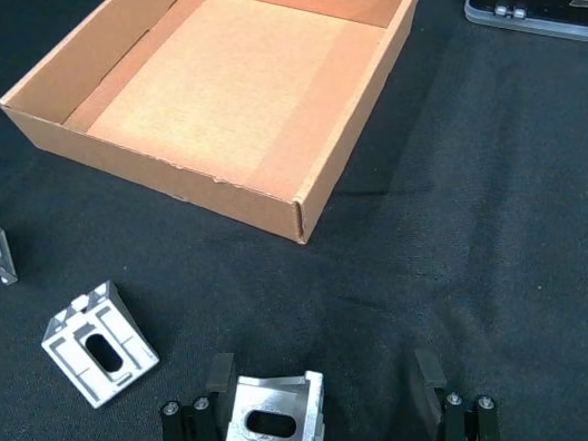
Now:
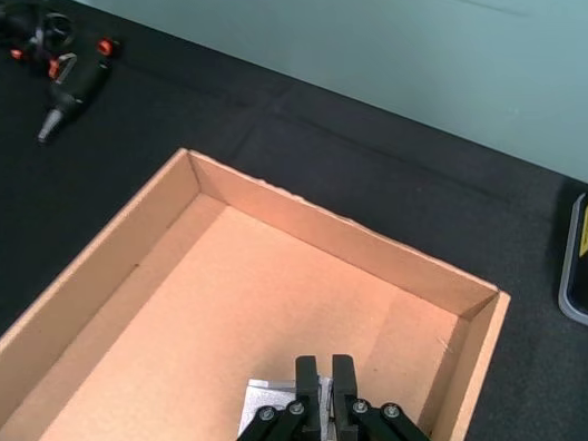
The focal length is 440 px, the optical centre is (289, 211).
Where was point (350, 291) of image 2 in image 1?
[310, 26]
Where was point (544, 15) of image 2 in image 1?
out of view
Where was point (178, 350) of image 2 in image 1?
[187, 68]
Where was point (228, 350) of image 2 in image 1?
[224, 64]
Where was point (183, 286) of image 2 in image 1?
[185, 37]
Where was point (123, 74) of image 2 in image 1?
out of view
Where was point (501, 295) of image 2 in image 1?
out of view
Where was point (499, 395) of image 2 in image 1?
[422, 66]
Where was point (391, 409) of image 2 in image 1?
on the gripper
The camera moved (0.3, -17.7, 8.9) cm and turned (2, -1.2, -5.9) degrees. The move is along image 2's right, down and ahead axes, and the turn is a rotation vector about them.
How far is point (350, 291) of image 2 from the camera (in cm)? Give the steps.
In image 1: (310, 26)
Lens distortion: small
Corrected for the turn = (310, 26) rotated by (-2, 1.2, 5.9) degrees = (337, 47)
Shift in y = 47 − 291 = -244 px
Pixels from centre = 47 − 211 = -164 px
Depth = (focal length × move down − pixels from centre × move ahead) ÷ shift = (440 × (-17.7) − (-164) × 8.9) ÷ (-244) = (-7788 − (-1459.6)) ÷ (-244) = -6328.4 ÷ (-244) = 25.9 cm
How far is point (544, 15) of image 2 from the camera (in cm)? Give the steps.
In image 1: out of view, so can't triangulate
Depth ≈ 48.2 cm
